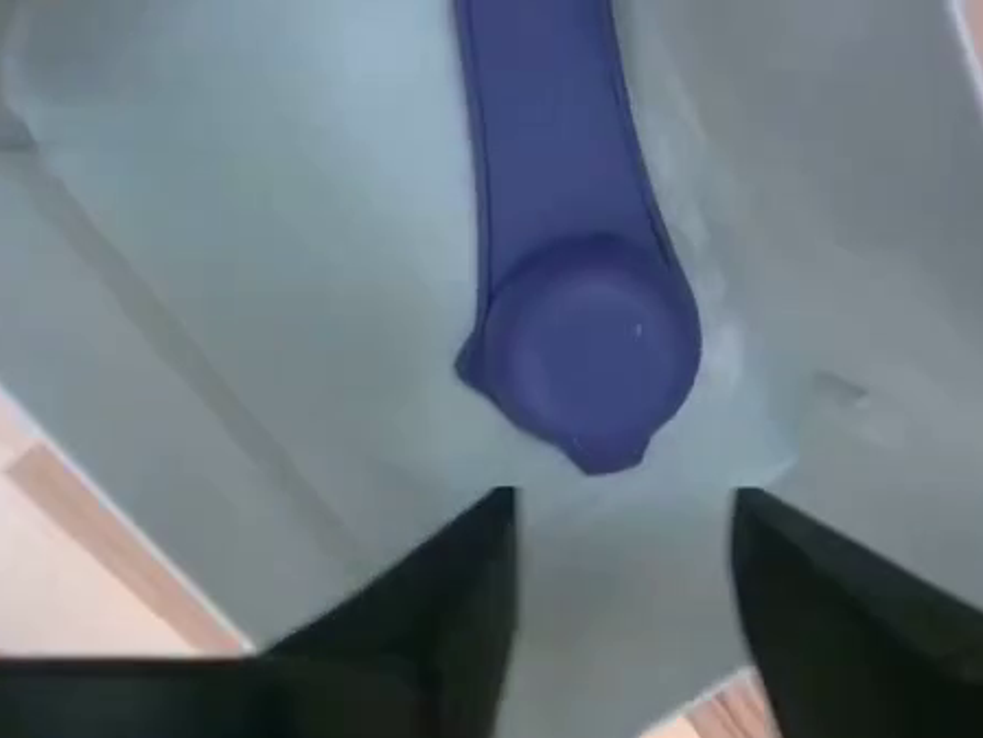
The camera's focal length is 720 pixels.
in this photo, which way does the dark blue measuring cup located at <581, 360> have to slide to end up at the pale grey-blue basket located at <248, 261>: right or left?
left
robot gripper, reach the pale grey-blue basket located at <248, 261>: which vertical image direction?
up
